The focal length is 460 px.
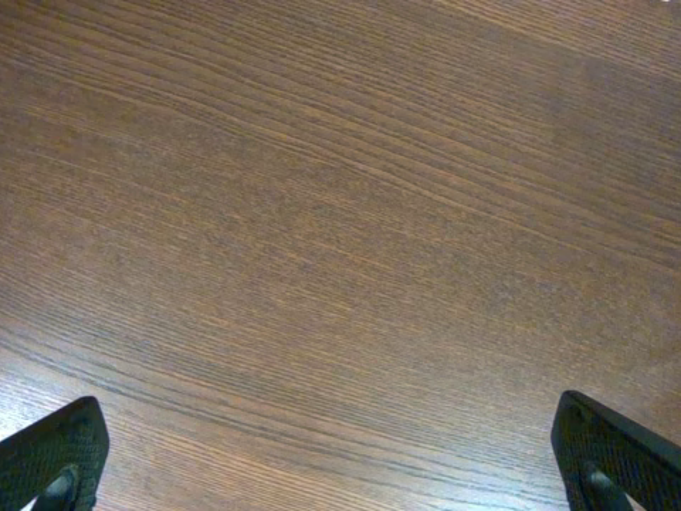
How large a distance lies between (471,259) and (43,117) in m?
0.260

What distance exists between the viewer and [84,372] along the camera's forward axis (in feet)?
0.874

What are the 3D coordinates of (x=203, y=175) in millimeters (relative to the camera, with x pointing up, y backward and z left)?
(46, -263, 79)

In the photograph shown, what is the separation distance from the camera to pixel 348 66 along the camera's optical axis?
26.2 cm

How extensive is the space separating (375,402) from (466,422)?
0.178 ft

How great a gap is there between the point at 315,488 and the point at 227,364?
0.090m

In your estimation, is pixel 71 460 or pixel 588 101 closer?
pixel 71 460

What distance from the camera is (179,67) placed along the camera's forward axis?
10.29 inches

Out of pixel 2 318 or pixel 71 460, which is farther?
pixel 2 318

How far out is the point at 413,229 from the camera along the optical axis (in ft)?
0.869

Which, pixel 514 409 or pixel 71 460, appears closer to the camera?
pixel 71 460

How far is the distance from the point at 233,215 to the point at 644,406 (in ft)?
0.865

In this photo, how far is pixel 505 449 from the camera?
269 millimetres

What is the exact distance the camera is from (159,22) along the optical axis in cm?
26.0

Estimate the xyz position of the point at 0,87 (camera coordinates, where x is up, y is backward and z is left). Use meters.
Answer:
(0.097, -0.261, 0.197)

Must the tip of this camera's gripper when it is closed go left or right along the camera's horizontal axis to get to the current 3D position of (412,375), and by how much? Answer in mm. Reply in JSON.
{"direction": "right", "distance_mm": 44}

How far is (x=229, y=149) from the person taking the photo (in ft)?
0.862

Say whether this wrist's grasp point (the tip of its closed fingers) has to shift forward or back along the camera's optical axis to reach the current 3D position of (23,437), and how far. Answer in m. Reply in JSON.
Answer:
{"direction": "back", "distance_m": 0.022}

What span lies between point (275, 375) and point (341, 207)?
10.4cm

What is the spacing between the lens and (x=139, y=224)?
264 mm

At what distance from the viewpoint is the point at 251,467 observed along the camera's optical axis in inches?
10.58

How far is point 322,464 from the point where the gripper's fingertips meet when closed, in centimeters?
19.5

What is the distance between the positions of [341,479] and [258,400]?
6.7 centimetres

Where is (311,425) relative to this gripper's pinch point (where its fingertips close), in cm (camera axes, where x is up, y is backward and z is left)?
(-6.5, -17.3, 1.5)

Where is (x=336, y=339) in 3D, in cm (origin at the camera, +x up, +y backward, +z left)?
(-4.9, -26.6, 0.2)
